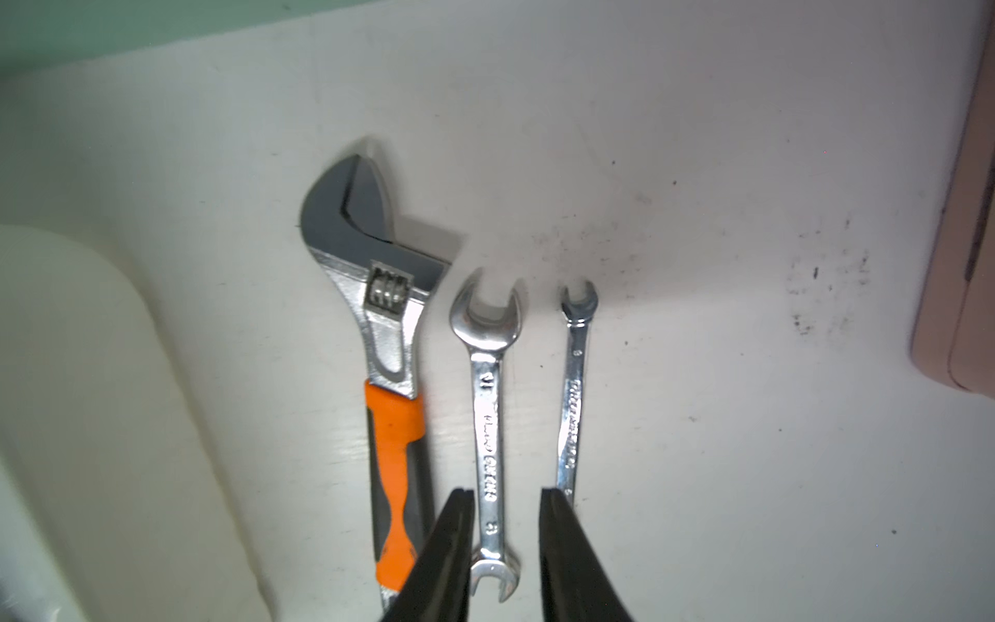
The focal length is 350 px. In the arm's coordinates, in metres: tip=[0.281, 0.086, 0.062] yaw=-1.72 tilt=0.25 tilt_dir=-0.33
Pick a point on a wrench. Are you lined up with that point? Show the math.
Wrench: pixel (487, 403)
Where the gripper would land: (494, 403)
Gap right in the image: about -0.003 m
Gap up in the image: about 0.001 m
Image right, in the arm's axes = (cos(yaw), sin(yaw)) = (cos(-1.72), sin(-1.72)) = (-0.149, -0.989)
Image up, in the arm's axes = (-sin(yaw), cos(yaw)) = (0.989, -0.149)
Move = gap right * image right + gap up * image up = -0.003 * (-0.149, -0.989) + 0.001 * (0.989, -0.149) = (0.001, 0.003) m
Goal = tip + move = (0.281, 0.086) + (0.001, 0.003) = (0.282, 0.089) m
Distance to move = sqrt(0.001^2 + 0.003^2) = 0.003 m
Lined up (within 0.02 m)? 0.003 < 0.02, so yes
